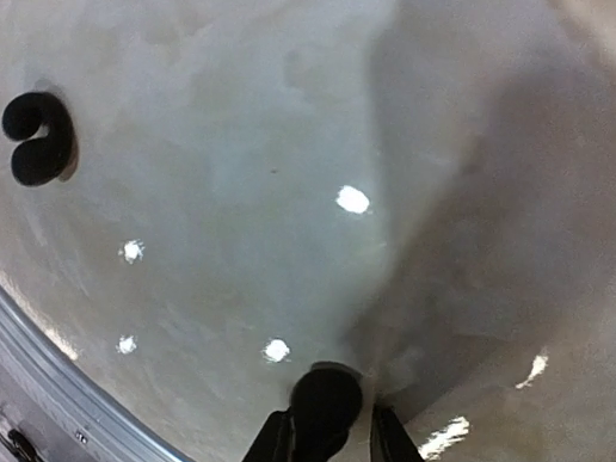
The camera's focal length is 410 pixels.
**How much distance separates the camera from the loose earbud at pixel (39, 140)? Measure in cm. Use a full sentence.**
From the viewpoint of this photo, the loose earbud at pixel (39, 140) is 9.2 cm away.

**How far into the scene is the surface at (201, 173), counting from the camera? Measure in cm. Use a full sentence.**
The camera sees the surface at (201, 173) at a depth of 8.3 cm.

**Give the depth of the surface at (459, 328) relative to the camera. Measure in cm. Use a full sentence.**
The estimated depth of the surface at (459, 328) from the camera is 7.3 cm.

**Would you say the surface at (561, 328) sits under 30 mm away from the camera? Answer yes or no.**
no

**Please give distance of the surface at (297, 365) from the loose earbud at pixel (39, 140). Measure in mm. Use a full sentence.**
From the surface at (297, 365) to the loose earbud at pixel (39, 140) it is 91 mm.

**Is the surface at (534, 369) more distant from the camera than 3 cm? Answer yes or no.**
yes

